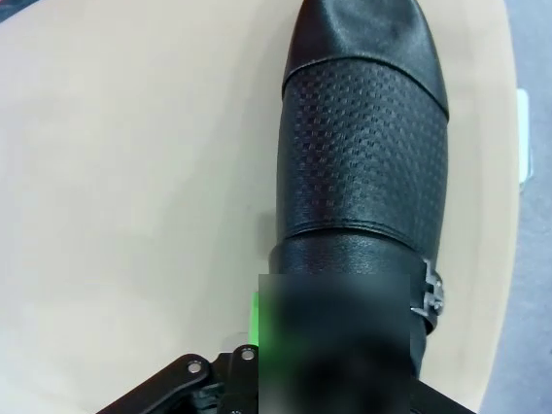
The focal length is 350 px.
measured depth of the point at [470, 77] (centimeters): 18
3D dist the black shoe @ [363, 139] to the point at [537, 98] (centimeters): 122
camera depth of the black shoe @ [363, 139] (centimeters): 14
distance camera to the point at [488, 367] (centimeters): 22
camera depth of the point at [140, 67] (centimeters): 19
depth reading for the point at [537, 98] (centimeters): 93
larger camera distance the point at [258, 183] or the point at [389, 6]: point at [258, 183]
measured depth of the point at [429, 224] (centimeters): 14
